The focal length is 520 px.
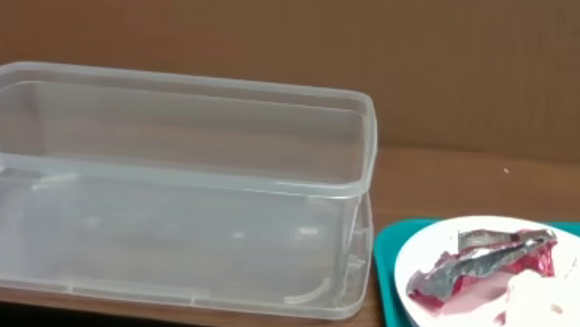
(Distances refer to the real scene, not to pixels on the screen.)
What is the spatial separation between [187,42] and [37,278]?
1.085 feet

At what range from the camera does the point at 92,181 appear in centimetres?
31.2

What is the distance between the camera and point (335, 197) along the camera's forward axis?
0.285 m

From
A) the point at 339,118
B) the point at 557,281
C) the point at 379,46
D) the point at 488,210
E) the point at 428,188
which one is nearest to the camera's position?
the point at 557,281

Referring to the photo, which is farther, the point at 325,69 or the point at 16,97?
the point at 325,69

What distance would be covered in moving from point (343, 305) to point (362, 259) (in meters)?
0.059

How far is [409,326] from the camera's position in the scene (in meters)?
0.332

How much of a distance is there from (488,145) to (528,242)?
10.33 inches

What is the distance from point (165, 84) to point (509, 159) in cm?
38.9

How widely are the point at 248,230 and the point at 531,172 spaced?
39.1 centimetres

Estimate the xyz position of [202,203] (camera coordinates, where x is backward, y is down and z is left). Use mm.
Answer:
(-306, 24, 50)

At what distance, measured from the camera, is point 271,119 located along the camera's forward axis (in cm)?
46.3

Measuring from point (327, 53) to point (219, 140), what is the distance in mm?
181

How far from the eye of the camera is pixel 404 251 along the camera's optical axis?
1.233 feet

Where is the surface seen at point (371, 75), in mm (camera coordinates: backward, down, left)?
(-588, -99, -94)

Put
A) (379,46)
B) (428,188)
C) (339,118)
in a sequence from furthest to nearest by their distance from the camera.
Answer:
(379,46)
(428,188)
(339,118)

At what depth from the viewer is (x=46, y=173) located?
0.314m

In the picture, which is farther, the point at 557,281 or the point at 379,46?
the point at 379,46

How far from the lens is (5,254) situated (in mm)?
360

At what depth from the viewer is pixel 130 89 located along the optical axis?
0.472 metres

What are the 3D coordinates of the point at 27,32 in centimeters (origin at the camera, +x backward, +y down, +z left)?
(-63.9, -14.8, 29.7)

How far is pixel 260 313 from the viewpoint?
34.4cm

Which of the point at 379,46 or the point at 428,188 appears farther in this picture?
the point at 379,46
